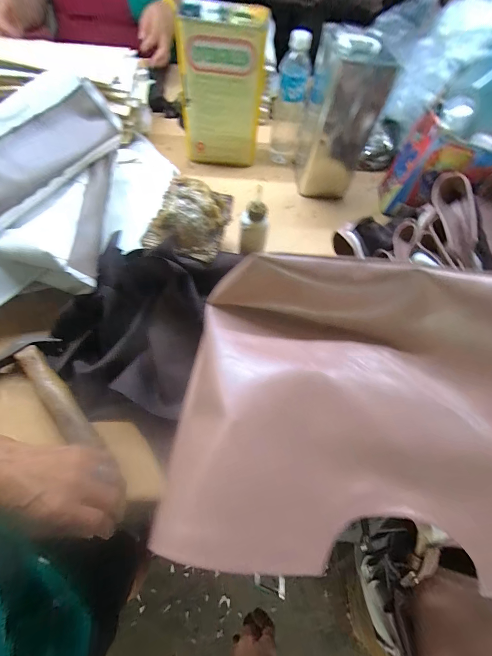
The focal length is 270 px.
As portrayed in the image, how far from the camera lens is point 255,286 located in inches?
10.54

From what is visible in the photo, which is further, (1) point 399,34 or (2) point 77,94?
(1) point 399,34

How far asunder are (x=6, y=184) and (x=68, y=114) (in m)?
0.16

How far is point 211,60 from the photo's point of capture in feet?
1.62

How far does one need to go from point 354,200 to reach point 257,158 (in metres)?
0.25

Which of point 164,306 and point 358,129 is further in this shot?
point 358,129

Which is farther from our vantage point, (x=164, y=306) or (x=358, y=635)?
(x=358, y=635)

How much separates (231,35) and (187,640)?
4.896ft

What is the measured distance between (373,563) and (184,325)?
0.68 m

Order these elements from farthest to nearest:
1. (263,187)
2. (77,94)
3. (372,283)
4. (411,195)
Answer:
(263,187), (411,195), (77,94), (372,283)

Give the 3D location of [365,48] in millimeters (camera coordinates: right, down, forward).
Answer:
(201, -467, 459)

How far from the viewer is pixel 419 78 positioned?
53.8cm

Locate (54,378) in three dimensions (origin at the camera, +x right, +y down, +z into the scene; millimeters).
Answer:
(-256, 68, 355)

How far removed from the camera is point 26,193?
15.62 inches

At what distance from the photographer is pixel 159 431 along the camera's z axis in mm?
352

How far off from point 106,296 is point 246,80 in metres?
0.48

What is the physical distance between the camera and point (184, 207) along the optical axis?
382 millimetres

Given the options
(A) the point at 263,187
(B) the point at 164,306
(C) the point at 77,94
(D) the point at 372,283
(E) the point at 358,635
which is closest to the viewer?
(D) the point at 372,283

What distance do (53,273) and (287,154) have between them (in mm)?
590

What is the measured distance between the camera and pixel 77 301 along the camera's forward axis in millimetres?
387

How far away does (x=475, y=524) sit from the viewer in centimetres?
20.7

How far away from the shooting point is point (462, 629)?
17.12 inches

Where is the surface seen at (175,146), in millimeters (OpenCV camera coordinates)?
(-176, -448, 670)
